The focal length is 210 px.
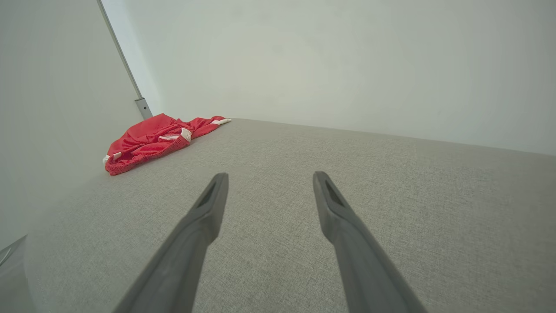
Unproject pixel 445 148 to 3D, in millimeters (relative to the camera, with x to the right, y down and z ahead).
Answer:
(229, -34, 288)

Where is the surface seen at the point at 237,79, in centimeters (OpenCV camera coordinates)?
(-13.5, -30.7, 69.9)

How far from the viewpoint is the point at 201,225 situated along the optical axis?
8.2 centimetres

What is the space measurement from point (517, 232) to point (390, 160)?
0.139m

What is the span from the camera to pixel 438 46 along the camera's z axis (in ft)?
1.275

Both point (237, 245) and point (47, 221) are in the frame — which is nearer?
point (237, 245)

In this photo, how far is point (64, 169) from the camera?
785mm

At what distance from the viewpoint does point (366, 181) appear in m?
0.248

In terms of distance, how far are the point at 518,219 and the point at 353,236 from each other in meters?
0.207

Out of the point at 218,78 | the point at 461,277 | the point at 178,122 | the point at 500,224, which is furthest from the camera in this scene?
the point at 218,78

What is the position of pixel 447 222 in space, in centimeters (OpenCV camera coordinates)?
(14.8, 4.4, 18.4)

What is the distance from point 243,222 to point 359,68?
446mm

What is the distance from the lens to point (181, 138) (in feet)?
1.389

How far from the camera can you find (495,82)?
366 millimetres

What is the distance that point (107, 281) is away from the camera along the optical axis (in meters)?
0.214

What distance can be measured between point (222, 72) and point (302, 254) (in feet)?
2.326

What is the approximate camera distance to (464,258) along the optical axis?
157 mm

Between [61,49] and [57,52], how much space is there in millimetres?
20

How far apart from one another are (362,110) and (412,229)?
40.6 cm

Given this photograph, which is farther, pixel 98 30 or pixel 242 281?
pixel 98 30

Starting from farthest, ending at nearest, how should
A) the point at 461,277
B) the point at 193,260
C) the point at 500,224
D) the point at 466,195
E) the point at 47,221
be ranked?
1. the point at 47,221
2. the point at 466,195
3. the point at 500,224
4. the point at 461,277
5. the point at 193,260

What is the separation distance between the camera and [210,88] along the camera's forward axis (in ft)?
2.606

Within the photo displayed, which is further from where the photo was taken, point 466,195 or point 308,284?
point 466,195
